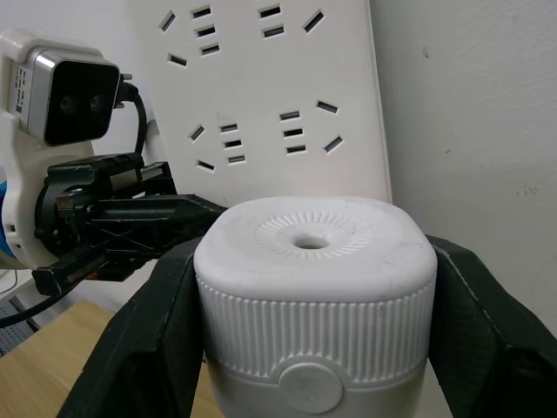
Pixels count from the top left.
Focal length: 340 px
the heater at (315, 295) depth: 6.3cm
proximity winner point (332, 118) vs point (234, 358): Point (234, 358)
depth to point (444, 140): 15.1cm
less depth (point (230, 369) vs point (433, 21)): Point (230, 369)
point (332, 118) to the heater at (315, 295) straight line: 7.1cm
